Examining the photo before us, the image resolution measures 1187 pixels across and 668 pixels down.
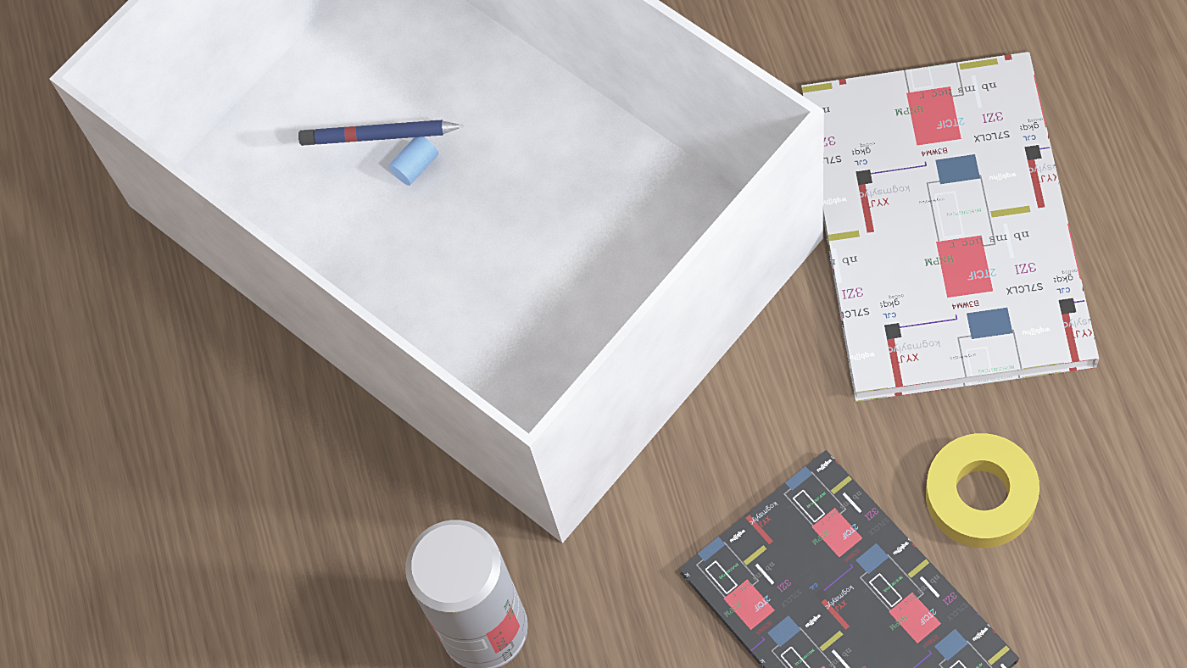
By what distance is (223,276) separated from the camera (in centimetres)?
144.3

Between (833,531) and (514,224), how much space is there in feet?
0.966

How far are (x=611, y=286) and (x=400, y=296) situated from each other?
137 millimetres

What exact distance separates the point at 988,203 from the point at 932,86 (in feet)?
0.300

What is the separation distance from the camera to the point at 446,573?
1215mm

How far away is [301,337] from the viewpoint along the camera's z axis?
1.422m

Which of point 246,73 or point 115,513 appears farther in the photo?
point 246,73

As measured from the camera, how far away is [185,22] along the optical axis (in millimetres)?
1392

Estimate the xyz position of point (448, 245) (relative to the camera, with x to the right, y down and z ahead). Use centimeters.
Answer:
(-9.4, -5.8, 144.1)

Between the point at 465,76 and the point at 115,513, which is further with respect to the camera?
the point at 465,76

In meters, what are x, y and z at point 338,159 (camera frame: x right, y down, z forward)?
(-0.169, -0.116, 1.474)

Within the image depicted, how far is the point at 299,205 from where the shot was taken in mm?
1463

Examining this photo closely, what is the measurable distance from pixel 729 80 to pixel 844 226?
0.487ft

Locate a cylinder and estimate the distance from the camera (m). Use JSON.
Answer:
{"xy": [413, 159], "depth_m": 1.448}

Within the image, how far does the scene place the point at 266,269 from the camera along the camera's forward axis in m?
1.321

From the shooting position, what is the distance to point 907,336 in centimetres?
137.3

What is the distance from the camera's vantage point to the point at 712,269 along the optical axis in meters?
1.275
